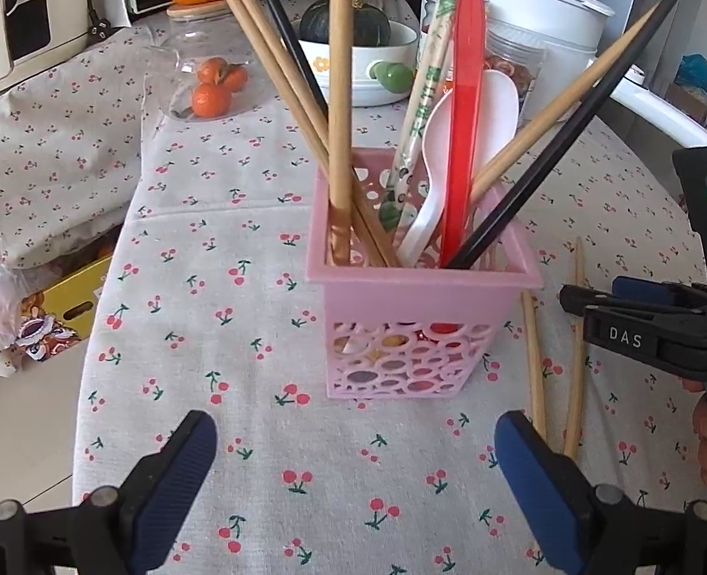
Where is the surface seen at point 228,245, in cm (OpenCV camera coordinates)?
(-8.4, -2.9, 24.9)

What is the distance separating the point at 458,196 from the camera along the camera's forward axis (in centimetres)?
14.7

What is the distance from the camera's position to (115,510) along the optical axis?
59mm

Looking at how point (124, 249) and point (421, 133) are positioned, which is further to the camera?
point (124, 249)

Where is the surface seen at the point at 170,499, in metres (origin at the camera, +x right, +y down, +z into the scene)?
(-0.043, 0.049, 0.073)

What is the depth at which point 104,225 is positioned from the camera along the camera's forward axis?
0.480 m

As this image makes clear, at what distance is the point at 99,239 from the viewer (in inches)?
19.89

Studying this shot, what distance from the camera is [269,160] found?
1.009ft

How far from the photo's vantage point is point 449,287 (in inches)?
4.65

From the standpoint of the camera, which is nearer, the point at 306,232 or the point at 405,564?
the point at 405,564

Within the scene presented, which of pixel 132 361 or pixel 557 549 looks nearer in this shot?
pixel 557 549

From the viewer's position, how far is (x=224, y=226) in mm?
260

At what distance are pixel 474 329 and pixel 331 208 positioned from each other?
0.232ft

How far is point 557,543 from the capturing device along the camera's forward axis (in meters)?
0.061

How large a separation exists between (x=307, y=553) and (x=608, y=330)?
0.580ft

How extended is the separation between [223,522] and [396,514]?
8.1 centimetres

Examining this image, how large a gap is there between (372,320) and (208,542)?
5.02 inches
